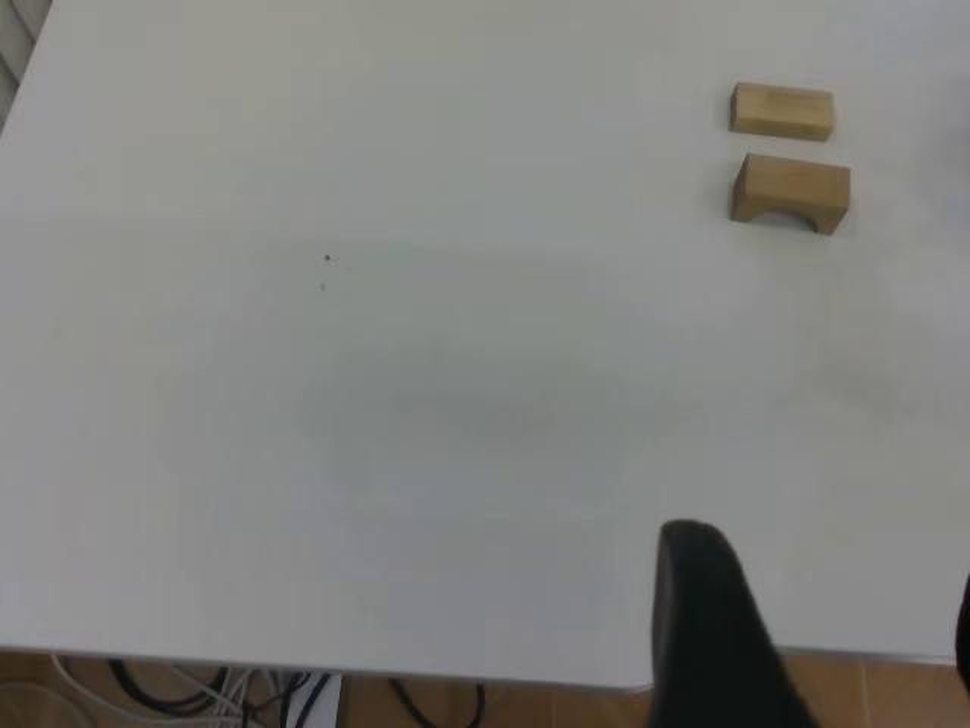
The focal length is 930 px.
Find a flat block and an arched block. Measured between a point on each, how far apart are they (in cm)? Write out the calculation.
Flat block: pixel (784, 111), depth ≈ 59.5 cm
Arched block: pixel (788, 191), depth ≈ 54.7 cm
Difference in the image plane ≈ 6.1 cm
Depth difference = 59.5 - 54.7 = 4.8 cm
Straight-line distance = √(difference in the image plane² + depth difference²) = √(6.1² + 4.8²) = 7.8 cm
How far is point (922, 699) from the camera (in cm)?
134.9
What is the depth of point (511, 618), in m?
0.460
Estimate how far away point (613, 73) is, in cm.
62.6
